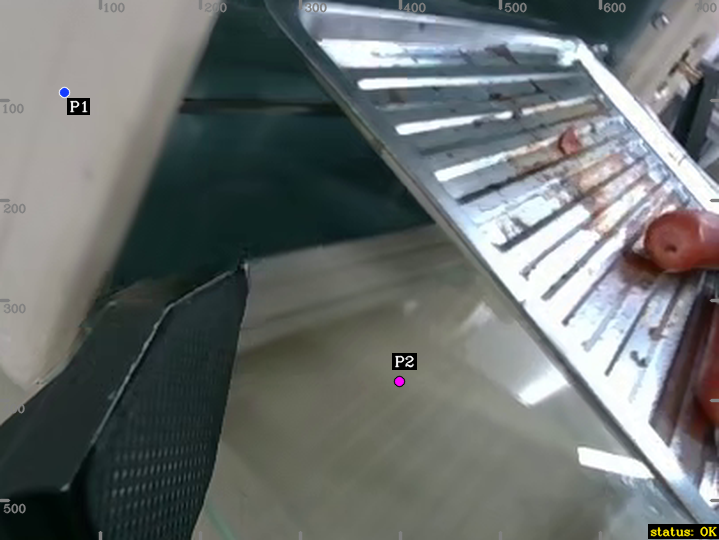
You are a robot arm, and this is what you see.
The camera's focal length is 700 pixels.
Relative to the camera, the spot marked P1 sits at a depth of 14 cm.
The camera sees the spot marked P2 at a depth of 27 cm.
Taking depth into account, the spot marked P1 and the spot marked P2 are 17 cm apart.
